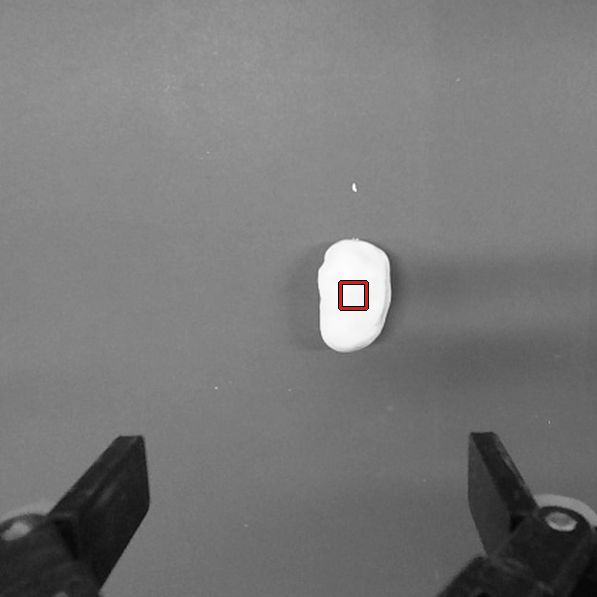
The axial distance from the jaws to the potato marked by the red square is 26.0 centimeters.
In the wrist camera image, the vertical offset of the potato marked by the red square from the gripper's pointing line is 1.4 centimeters up.
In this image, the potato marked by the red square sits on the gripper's right.
